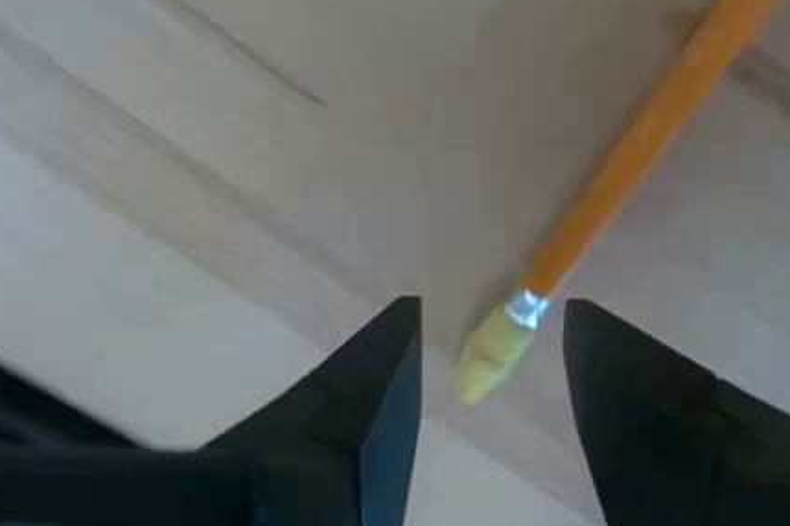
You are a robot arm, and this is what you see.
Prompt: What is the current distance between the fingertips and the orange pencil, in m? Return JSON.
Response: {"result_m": 0.048}

